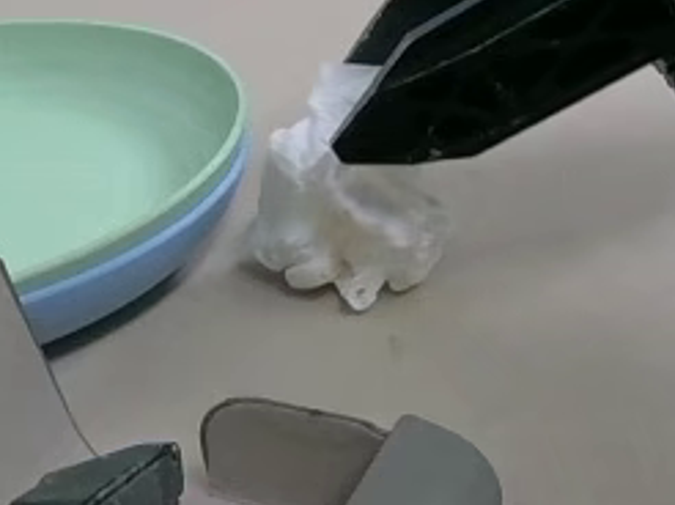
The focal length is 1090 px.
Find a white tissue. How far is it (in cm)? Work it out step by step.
Position in the image: (352, 229)
Endpoints: (296, 121), (377, 293)
Span in pixels = sqrt((377 - 296)^2 + (293 - 121)^2) = 190 px
Real span: about 4.8 cm
Depth = focal length * real span / span in pixels = 1090 * 4.8 / 190 = 27.5 cm
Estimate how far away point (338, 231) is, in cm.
26.9
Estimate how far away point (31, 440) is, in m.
0.206
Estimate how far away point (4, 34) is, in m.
0.379
